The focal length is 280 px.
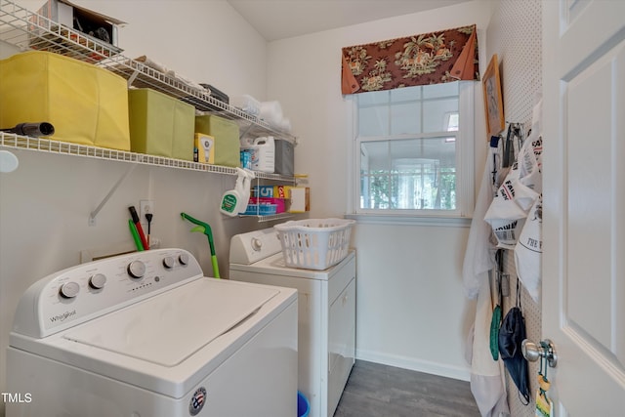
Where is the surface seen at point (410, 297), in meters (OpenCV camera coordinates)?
(0.77, 0.69, 2.21)

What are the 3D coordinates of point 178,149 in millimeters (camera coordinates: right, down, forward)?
(-593, -259, 1251)

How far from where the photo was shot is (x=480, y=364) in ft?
5.39

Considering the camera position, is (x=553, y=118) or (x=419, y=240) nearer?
(x=553, y=118)

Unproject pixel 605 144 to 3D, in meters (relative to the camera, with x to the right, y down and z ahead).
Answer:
(0.53, -0.12, 0.51)

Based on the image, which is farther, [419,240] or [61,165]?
[419,240]

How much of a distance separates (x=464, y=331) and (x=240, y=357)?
6.17 feet

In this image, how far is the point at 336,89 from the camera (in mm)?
2385

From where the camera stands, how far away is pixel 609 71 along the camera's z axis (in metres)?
0.51

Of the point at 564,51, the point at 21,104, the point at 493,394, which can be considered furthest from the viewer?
the point at 493,394

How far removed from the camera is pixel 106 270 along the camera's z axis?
3.34 feet

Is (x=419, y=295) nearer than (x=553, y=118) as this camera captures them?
No

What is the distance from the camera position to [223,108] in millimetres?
1515

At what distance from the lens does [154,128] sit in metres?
1.12

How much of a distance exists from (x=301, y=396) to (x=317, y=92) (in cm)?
222

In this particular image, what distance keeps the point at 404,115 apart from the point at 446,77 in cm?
39

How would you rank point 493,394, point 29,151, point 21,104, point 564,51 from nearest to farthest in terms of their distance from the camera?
point 564,51, point 21,104, point 29,151, point 493,394

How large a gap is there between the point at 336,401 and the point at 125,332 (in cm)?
144

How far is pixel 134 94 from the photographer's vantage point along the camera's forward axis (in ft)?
3.63

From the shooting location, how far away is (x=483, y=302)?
171 cm

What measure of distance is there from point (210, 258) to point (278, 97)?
60.8 inches

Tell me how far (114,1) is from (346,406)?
2.56m

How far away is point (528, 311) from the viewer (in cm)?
121
